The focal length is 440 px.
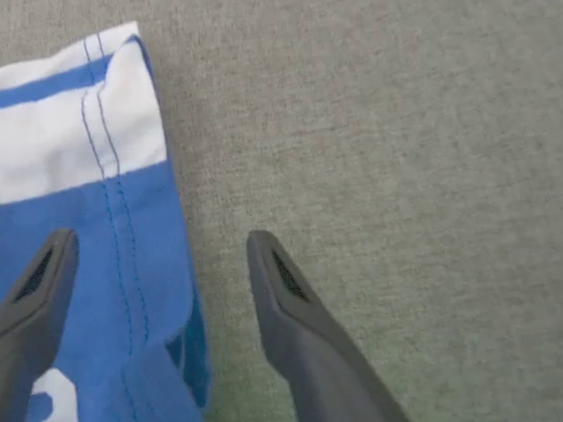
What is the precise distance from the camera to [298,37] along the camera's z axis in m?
0.152

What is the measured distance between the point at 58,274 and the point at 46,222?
43mm

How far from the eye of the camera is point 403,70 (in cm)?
14.7

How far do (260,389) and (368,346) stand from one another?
0.028 metres

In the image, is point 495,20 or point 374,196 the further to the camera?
point 495,20

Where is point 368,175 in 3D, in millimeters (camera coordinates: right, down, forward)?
(23, -10, 133)

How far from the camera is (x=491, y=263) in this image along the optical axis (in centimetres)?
12.5

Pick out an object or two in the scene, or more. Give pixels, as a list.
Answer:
- leg hem [130,224]

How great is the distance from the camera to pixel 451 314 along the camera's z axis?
120 millimetres

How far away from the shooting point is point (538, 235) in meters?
0.129

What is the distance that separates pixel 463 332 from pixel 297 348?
5.5cm

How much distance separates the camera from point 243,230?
0.125 m

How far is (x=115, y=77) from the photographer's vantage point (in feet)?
0.443

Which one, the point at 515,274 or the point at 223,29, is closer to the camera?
the point at 515,274

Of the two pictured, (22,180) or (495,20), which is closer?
(22,180)

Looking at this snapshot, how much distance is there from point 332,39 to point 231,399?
11.4 centimetres

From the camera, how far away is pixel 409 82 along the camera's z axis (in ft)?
0.477

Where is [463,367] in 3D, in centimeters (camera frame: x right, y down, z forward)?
(4.2, 3.7, 11.6)
